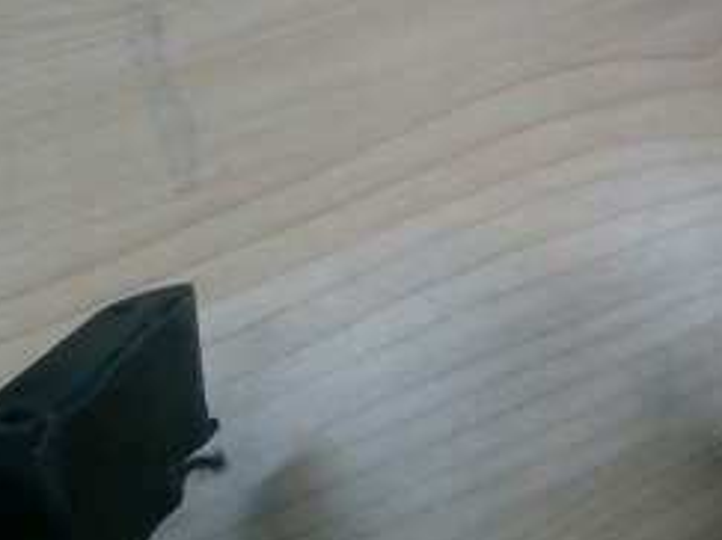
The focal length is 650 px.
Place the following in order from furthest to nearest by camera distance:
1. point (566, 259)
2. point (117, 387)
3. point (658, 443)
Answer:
point (566, 259) > point (658, 443) > point (117, 387)

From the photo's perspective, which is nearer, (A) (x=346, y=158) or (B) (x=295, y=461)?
(B) (x=295, y=461)

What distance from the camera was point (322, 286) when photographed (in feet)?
0.424

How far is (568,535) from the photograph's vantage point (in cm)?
9.5

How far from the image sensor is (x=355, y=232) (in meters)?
0.135

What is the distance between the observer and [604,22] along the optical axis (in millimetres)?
156

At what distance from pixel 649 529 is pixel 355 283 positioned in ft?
0.222

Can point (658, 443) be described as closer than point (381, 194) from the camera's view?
Yes

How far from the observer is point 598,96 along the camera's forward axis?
0.469ft

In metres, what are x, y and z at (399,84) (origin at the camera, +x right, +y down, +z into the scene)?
(0.010, -0.044, 0.157)

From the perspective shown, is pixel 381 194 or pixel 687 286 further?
pixel 381 194

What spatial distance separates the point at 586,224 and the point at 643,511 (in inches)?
2.19

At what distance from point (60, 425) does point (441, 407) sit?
0.209 feet

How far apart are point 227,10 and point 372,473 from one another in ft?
0.455

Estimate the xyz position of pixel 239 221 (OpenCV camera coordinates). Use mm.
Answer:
(-26, -10, 143)

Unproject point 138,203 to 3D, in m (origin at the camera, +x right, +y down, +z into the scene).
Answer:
(-0.050, -0.015, 0.151)

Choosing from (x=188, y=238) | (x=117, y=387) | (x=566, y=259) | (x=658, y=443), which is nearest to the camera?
(x=117, y=387)

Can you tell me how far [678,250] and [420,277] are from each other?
4.9 centimetres

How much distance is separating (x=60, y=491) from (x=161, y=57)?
0.465ft

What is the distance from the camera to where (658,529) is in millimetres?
92

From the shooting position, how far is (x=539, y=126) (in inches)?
5.56

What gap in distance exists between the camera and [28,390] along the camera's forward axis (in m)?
0.069

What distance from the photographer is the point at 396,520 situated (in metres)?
0.101
